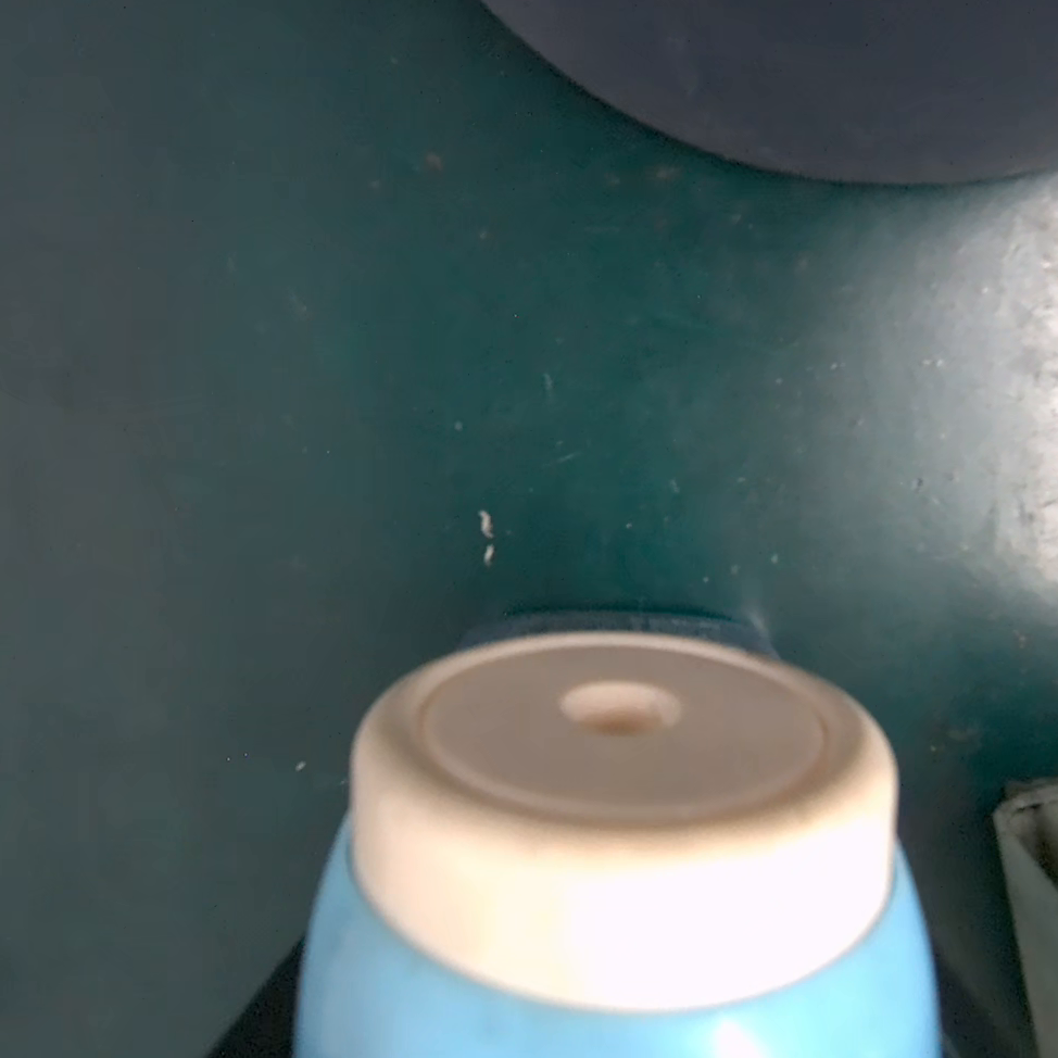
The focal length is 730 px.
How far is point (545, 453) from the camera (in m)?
0.126
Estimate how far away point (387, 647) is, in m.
0.132
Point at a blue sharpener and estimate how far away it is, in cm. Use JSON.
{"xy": [616, 997], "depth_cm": 5.4}
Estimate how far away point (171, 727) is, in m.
0.137
